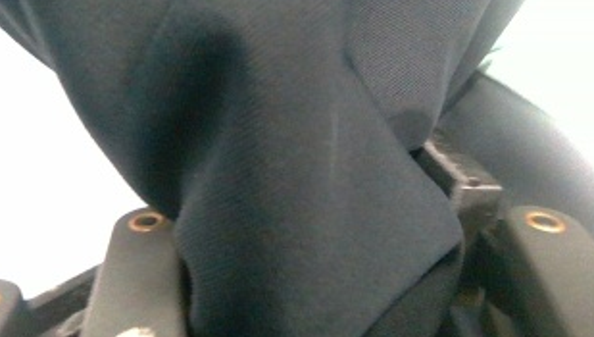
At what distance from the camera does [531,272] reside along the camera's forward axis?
6.6 cm

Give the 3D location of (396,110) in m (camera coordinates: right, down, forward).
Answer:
(0.016, -0.009, 0.068)

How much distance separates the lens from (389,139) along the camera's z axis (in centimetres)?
6.5

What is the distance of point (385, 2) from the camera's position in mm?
62

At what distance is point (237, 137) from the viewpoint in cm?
5.6

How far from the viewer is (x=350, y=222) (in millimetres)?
63

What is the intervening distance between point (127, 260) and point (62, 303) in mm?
15

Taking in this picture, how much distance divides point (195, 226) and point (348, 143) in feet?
0.09

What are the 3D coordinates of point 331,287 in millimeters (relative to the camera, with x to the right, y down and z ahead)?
(5, 17, 62)

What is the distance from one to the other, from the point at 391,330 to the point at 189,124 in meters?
0.04

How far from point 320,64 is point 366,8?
0.01m

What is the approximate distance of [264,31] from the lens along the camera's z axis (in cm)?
5.2

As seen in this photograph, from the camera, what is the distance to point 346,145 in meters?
0.06

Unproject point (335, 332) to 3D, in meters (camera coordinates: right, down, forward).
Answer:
(0.006, 0.024, 0.063)

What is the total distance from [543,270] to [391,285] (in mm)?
23

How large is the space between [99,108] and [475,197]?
6.3 centimetres

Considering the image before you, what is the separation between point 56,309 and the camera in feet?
0.23

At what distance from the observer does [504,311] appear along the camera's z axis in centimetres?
7.3
